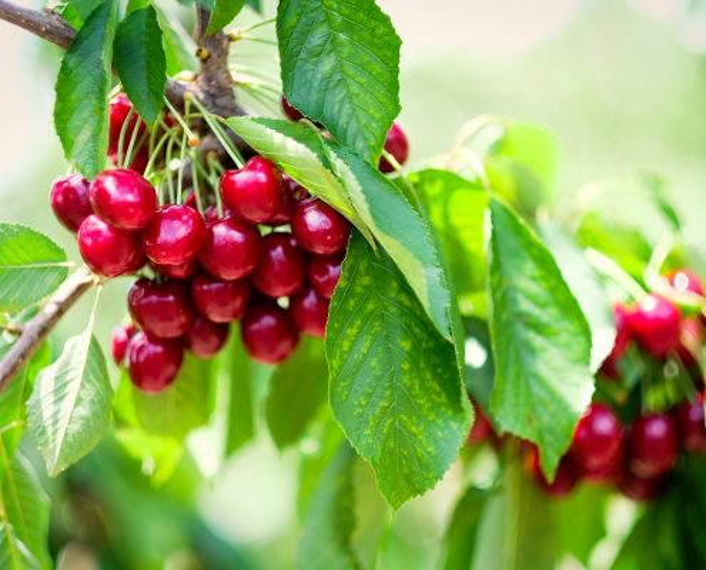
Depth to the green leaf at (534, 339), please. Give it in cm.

55cm.

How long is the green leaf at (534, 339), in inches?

4in.

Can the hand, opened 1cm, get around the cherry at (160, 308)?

No.

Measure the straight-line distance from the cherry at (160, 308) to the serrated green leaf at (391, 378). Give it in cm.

9cm.

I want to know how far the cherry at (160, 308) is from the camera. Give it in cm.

54cm.

